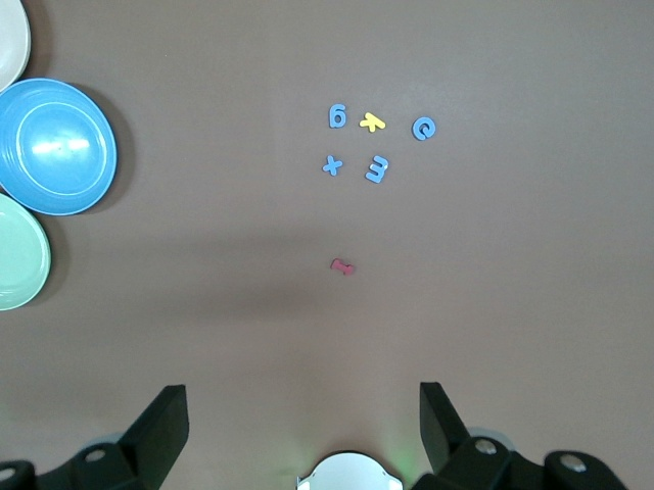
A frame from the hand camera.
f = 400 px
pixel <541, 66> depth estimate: 0.559 metres
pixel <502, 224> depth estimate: 0.610 metres
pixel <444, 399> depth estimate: 0.131 metres
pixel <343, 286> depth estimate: 0.639 metres
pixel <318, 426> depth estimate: 0.697 metres
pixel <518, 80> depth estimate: 0.564 metres
